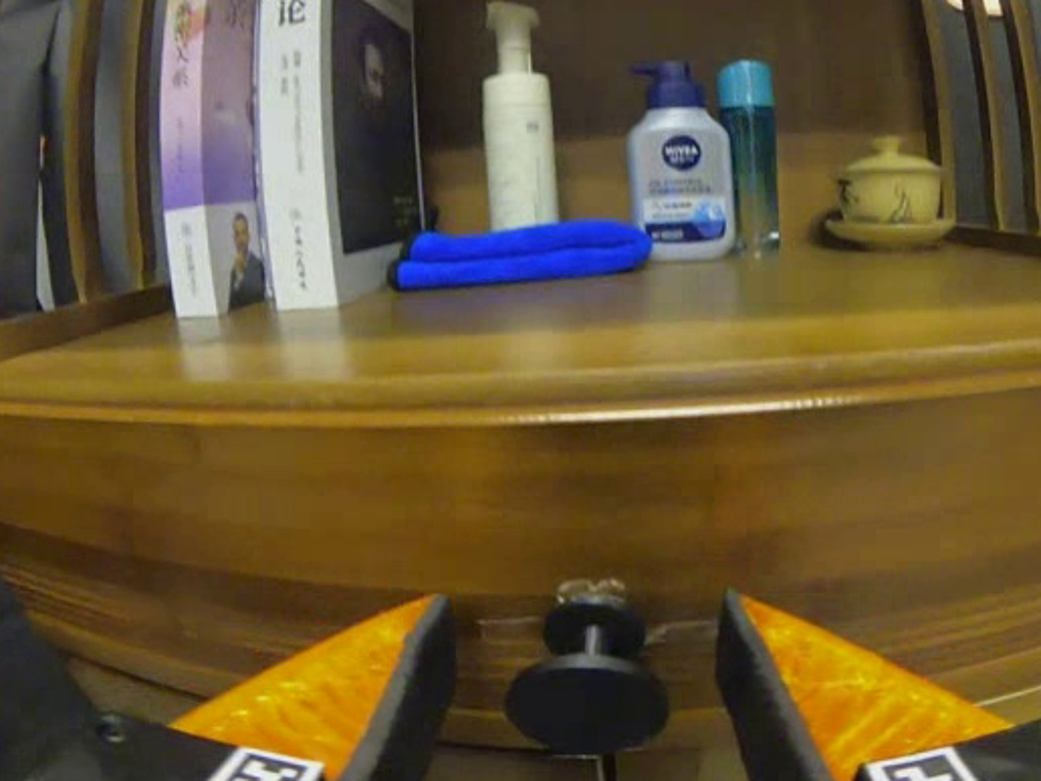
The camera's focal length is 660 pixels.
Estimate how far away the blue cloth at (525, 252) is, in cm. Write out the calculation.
Real size ≈ 13.3 cm
Edge pixels: (399, 263), (650, 243)
Apparent size = √((650 - 399)² + (263 - 243)²) = 252 px
Depth = focal length · real size / apparent size = 660 · 13.3 / 252 = 34.8 cm
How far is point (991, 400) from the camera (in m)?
0.150
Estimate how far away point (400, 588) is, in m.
0.164
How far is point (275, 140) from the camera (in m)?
0.276
